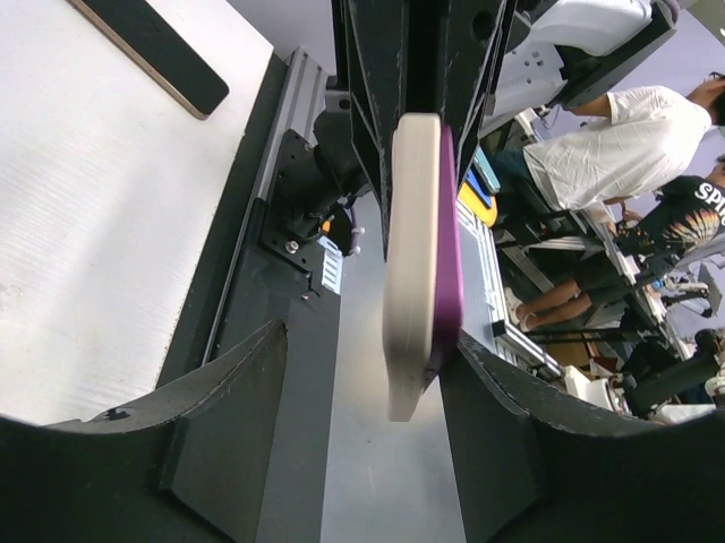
lateral move to align with the purple phone - right by 2 cm
